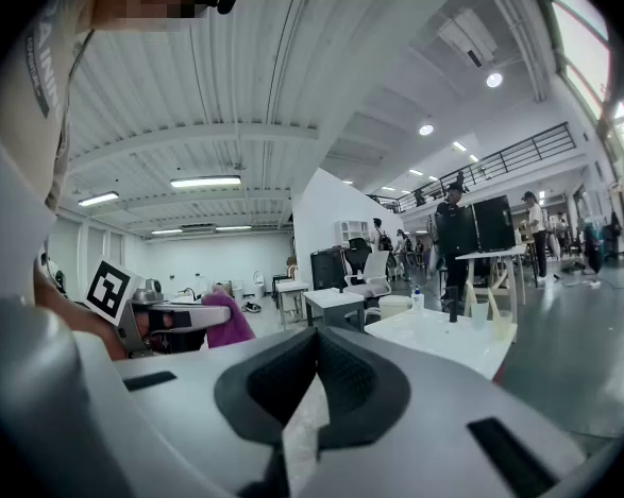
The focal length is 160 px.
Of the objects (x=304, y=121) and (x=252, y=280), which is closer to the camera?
(x=304, y=121)

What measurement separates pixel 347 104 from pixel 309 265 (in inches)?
107.20

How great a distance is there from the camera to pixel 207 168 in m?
2.314

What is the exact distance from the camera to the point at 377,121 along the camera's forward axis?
509.8 cm

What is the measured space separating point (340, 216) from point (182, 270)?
5.585 m

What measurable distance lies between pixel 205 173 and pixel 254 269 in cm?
364.1

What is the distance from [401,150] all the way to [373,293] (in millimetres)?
7797

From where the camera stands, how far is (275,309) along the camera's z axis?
390.1cm

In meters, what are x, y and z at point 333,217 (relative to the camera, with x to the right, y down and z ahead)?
(0.586, -0.882, 4.350)

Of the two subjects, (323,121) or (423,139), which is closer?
(323,121)

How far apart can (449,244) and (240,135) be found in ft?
8.738

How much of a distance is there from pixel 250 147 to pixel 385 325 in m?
2.677

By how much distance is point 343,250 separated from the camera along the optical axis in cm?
292.2

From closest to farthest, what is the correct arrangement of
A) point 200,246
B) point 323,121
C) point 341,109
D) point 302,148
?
point 341,109, point 323,121, point 302,148, point 200,246

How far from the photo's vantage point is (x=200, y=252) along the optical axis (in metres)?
4.964

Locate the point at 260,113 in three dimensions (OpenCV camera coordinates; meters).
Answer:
(-0.617, -1.609, 1.522)

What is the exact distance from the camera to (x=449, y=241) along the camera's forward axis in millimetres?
1373

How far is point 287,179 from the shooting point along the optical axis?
10.700ft

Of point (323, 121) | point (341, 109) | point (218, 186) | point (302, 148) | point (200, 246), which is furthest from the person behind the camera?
point (200, 246)

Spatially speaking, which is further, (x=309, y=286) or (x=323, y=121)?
(x=309, y=286)

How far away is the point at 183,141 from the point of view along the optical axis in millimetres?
1445

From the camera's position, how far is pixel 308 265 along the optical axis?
3257mm

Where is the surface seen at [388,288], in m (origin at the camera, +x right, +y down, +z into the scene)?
(0.946, 0.490, 1.839)
